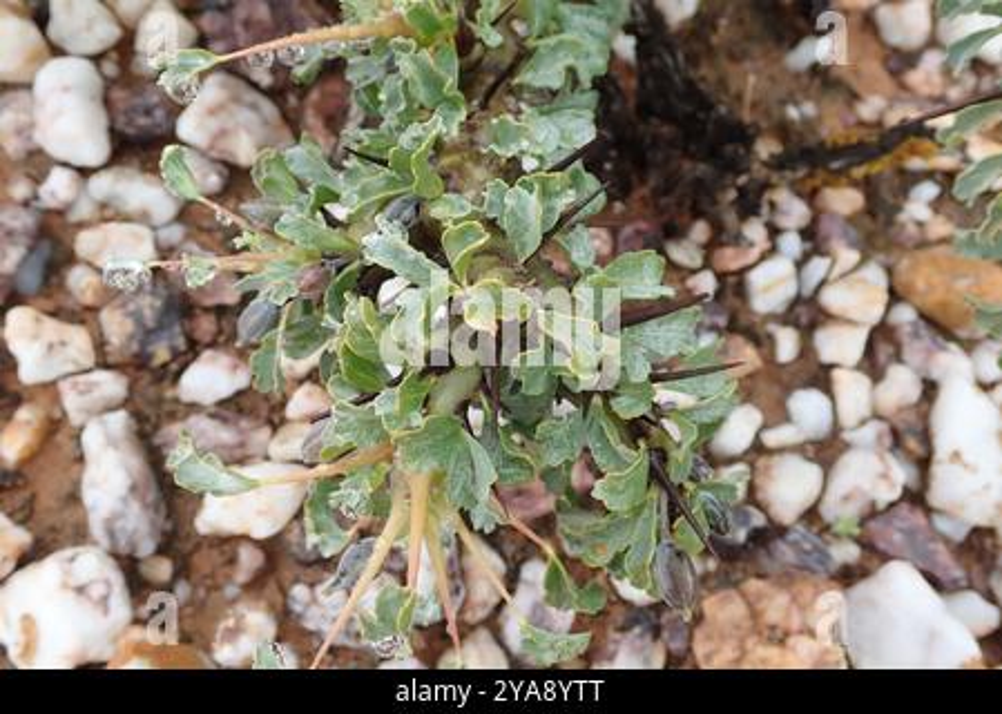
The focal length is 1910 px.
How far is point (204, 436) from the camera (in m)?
0.32
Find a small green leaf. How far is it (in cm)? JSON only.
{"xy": [204, 471], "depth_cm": 23.6}
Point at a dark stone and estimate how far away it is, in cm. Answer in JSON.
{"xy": [916, 543], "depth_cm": 33.1}
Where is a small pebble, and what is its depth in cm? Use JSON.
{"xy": [213, 378], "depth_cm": 32.6}
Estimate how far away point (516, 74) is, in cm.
27.9
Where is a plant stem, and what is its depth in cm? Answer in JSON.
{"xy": [326, 36], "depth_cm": 24.8}
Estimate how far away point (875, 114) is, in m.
0.36
